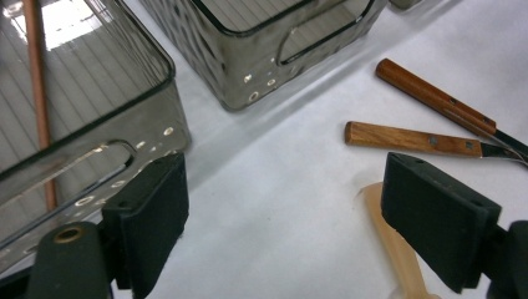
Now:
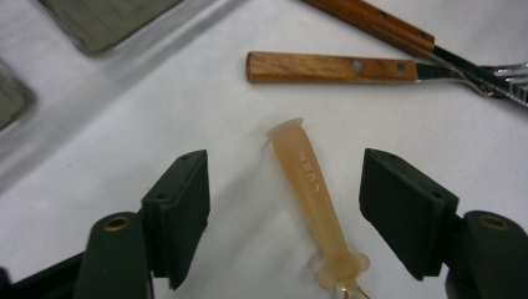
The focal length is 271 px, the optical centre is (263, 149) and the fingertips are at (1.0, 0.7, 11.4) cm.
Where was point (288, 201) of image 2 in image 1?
[375, 242]
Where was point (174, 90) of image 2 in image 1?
[290, 144]
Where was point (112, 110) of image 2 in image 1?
[244, 154]
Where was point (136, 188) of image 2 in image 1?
[259, 217]
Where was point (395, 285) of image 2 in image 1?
out of view
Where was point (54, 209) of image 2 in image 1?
[200, 226]
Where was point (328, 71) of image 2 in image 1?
[410, 143]
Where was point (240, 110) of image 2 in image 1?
[339, 165]
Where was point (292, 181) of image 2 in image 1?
[380, 227]
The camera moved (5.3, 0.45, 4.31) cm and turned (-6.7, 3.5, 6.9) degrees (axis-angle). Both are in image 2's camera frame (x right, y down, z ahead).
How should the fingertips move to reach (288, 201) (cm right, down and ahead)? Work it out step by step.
In image 1: (375, 242)
Lens distortion: small
Corrected for the turn = (375, 242) rotated by (6.7, -3.5, -6.9) degrees = (361, 194)
Parallax in x = 361 - 288 = 73 px
Pixels from centre = 361 - 263 = 98 px
Depth = (focal length · move right - pixels from centre · move ahead) / parallax = (271 · 5.3 - 98 · 4.31) / 73 = (1436.3 - 422.38) / 73 = 1013.92 / 73 = 13.9 cm
Right of the camera = (x - centre x) · depth / focal length = (288 - 263) · 13.9 / 271 = 1.3 cm
Down from the camera = (y - centre y) · depth / focal length = (201 - 149) · 13.9 / 271 = 2.7 cm
Offset = (right, down, depth) - fingertips = (1.3, 2.7, 13.9) - (1.0, 0.7, 11.4) = (0.3, 2.0, 2.5) cm
Between the fingers? no
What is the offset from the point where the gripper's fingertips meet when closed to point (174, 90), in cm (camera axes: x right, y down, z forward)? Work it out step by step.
In image 1: (290, 144)
Lens distortion: small
Corrected for the turn = (290, 144) rotated by (6.7, -3.5, -6.9) degrees = (271, 110)
Parallax in x = 271 - 174 = 97 px
Pixels from centre = 271 - 263 = 8 px
Depth = (focal length · move right - pixels from centre · move ahead) / parallax = (271 · 5.3 - 8 · 4.31) / 97 = (1436.3 - 34.48) / 97 = 1401.82 / 97 = 14.5 cm
Right of the camera = (x - centre x) · depth / focal length = (174 - 263) · 14.5 / 271 = -4.8 cm
Down from the camera = (y - centre y) · depth / focal length = (90 - 149) · 14.5 / 271 = -3.2 cm
Offset = (right, down, depth) - fingertips = (-4.8, -3.2, 14.5) - (1.0, 0.7, 11.4) = (-5.8, -3.9, 3.1) cm
Between the fingers? no
